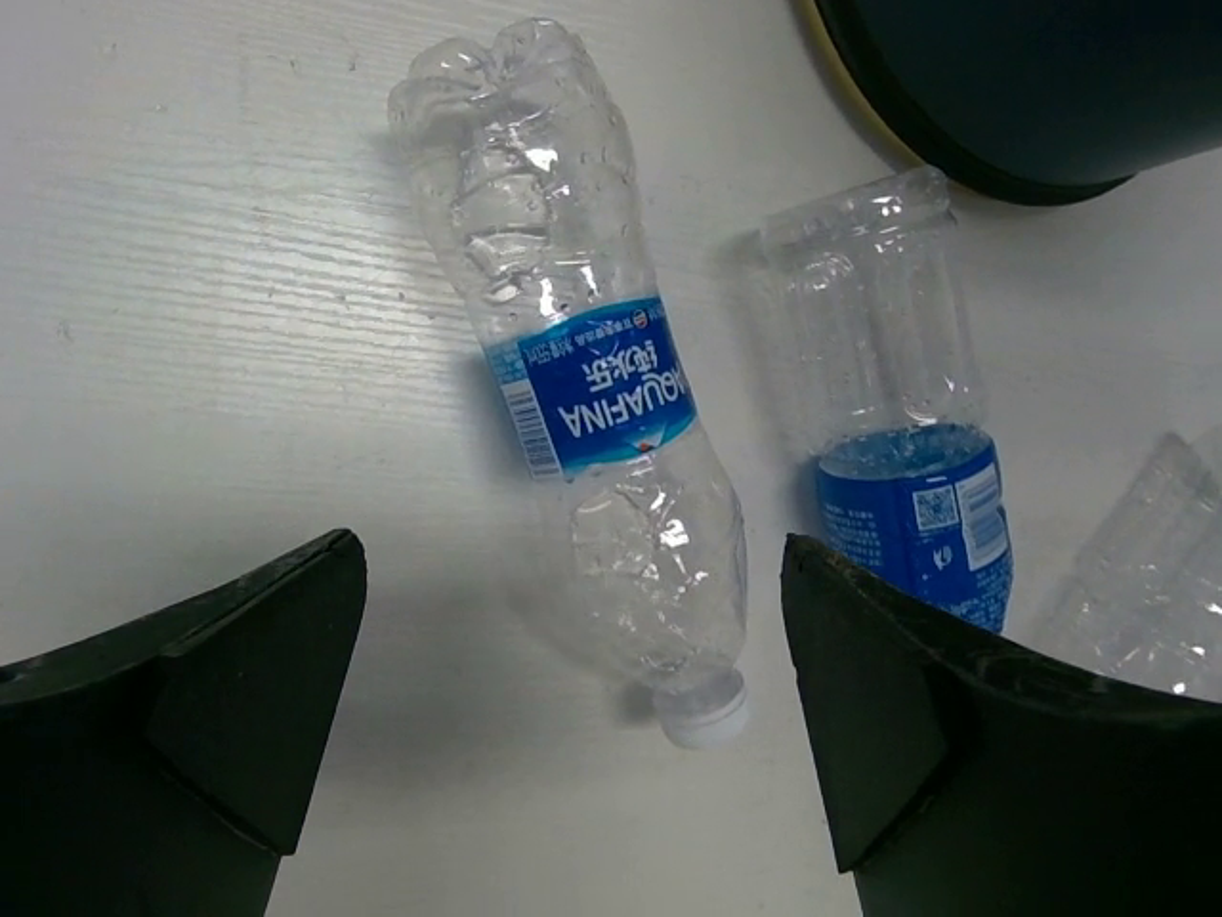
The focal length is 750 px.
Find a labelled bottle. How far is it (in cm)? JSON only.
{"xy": [510, 132], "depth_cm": 21.2}
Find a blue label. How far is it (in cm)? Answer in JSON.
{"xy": [596, 392], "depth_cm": 21.1}
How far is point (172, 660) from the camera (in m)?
0.084
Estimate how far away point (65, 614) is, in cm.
22.2
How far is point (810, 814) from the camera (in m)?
0.313
